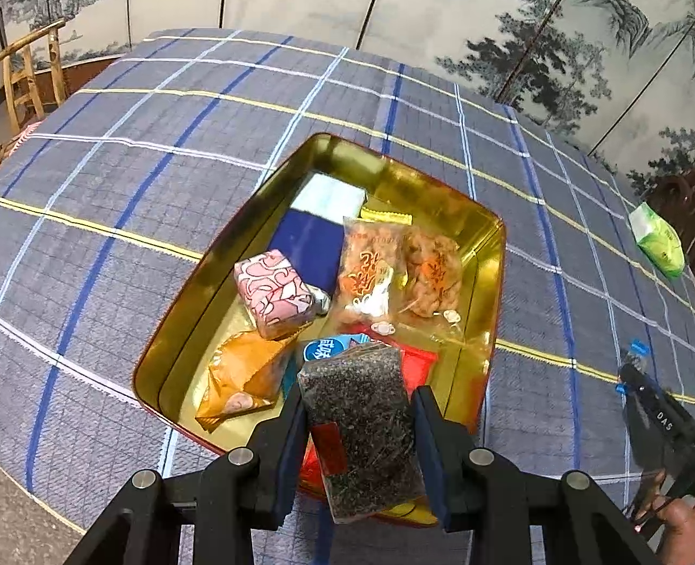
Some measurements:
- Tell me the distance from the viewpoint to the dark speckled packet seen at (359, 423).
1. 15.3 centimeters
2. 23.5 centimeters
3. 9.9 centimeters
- 3. 9.9 centimeters
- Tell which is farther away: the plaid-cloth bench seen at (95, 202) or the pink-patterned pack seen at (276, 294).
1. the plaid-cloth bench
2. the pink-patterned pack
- 1. the plaid-cloth bench
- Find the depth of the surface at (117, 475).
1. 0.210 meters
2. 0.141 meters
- 2. 0.141 meters
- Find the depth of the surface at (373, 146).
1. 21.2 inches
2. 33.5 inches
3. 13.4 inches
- 3. 13.4 inches
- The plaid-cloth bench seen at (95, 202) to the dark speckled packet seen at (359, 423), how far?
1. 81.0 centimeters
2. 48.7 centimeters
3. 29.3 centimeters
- 3. 29.3 centimeters
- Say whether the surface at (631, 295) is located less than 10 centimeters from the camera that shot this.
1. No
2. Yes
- 1. No
